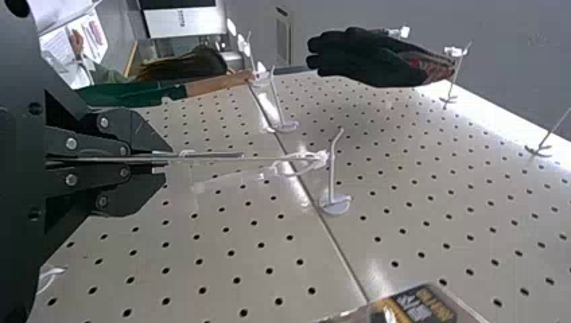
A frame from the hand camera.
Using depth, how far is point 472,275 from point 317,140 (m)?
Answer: approx 0.244 meters
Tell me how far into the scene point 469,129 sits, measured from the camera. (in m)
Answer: That's 0.445 meters.
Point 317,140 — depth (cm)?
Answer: The depth is 42.3 centimeters.
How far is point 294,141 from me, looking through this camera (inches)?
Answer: About 16.6 inches from the camera.
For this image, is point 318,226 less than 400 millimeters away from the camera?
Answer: yep
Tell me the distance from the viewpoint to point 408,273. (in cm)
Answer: Roughly 25.6 centimeters from the viewpoint.
